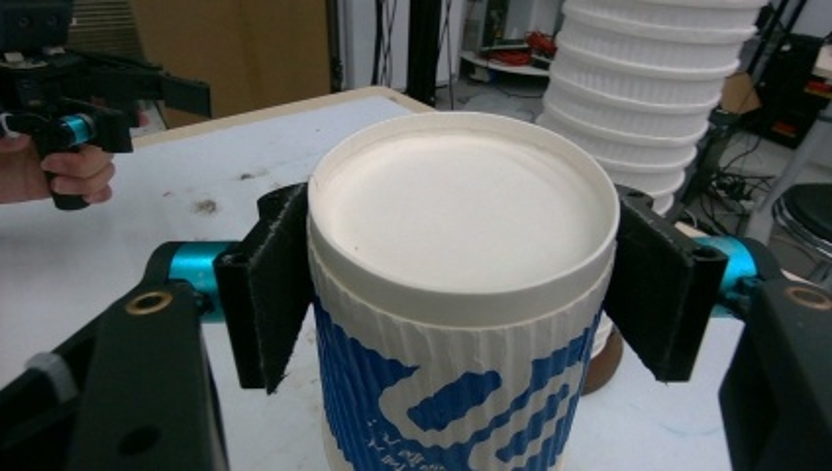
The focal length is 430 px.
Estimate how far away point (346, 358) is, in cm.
8.0
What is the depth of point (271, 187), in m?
0.457
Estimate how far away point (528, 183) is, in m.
0.089
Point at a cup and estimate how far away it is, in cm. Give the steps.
Position in the image: (464, 203)
Edge pixels: (316, 291), (603, 291)
Size in the image = 603 - 316 = 287 px
Real size ≈ 5.1 cm
Depth = focal length × real size / size in the image = 430 × 5.1 / 287 = 7.6 cm
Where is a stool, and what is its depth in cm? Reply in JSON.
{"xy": [801, 210], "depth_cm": 89.1}
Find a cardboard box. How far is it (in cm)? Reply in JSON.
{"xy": [246, 46], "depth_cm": 178.0}
